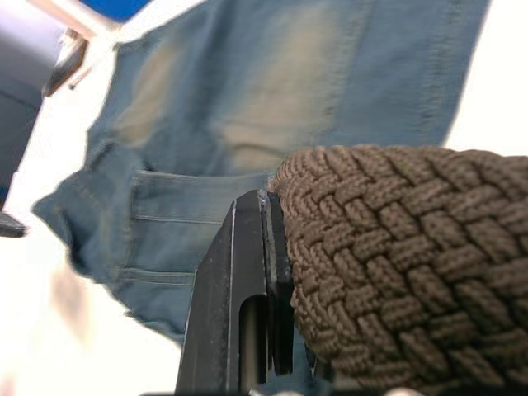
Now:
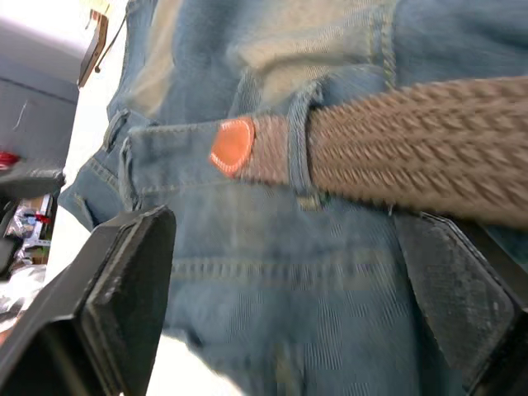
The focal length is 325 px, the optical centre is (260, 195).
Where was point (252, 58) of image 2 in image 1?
[228, 134]
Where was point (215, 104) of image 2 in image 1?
[197, 158]
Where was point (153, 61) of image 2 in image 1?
[139, 103]
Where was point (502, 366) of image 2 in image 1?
on the gripper
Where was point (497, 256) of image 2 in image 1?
on the gripper
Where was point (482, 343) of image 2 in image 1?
on the gripper
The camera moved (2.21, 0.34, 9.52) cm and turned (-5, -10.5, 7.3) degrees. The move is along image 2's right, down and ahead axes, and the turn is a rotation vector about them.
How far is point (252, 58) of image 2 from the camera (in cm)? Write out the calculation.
In image 1: (228, 134)
Lens distortion: small
Corrected for the turn = (228, 134) rotated by (5, 10.5, -7.3) degrees = (278, 105)
Shift in y = 105 - 58 = 47 px
Pixels from centre = 105 - 195 = -90 px
Depth = (focal length * move down - pixels from centre * move ahead) / shift = (325 * 0.34 - (-90) * 9.52) / 47 = (110.5 - (-856.8)) / 47 = 967.3 / 47 = 20.6 cm
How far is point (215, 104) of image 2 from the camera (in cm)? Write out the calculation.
In image 1: (197, 158)
Lens distortion: small
Corrected for the turn = (197, 158) rotated by (5, 10.5, -7.3) degrees = (251, 134)
Shift in x = 251 - 215 = 36 px
Pixels from centre = 251 - 260 = -9 px
Depth = (focal length * move right - pixels from centre * move ahead) / shift = (325 * 2.21 - (-9) * 9.52) / 36 = (718.25 - (-85.68)) / 36 = 803.93 / 36 = 22.3 cm
